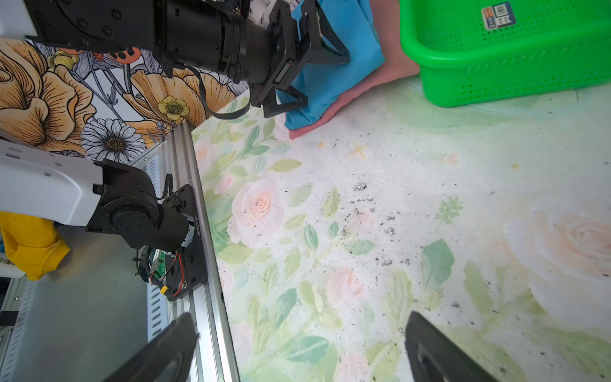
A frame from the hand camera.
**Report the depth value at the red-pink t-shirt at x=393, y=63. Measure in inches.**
11.8 in

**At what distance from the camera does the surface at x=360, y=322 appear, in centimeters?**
23.5 cm

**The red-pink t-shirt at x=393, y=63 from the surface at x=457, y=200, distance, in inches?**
7.7 in

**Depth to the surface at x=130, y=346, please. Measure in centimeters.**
33.4 cm

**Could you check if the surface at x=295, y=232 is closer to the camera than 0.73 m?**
yes

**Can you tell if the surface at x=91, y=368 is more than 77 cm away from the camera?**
no

